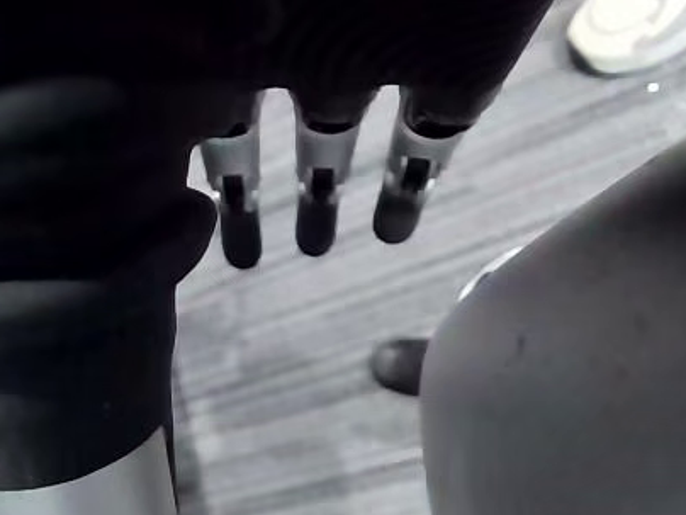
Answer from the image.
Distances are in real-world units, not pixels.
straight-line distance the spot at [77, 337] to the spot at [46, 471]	0.019 m
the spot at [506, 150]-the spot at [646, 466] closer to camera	The spot at [646, 466]
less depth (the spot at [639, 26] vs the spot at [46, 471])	The spot at [46, 471]
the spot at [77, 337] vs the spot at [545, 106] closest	The spot at [77, 337]
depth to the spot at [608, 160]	0.602 m
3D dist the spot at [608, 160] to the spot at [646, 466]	0.552 m
